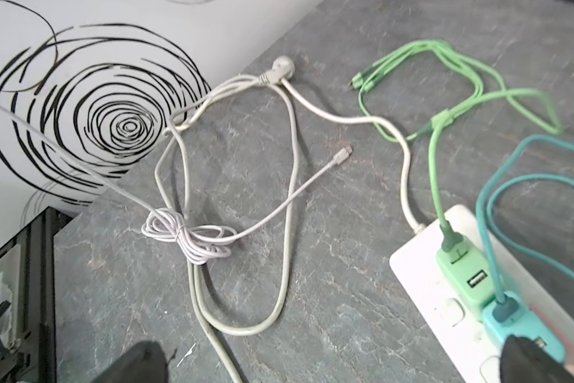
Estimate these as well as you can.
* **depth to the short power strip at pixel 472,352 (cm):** 24.4
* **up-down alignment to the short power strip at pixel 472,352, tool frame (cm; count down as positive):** 13.7
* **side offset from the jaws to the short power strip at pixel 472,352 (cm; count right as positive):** 9.8
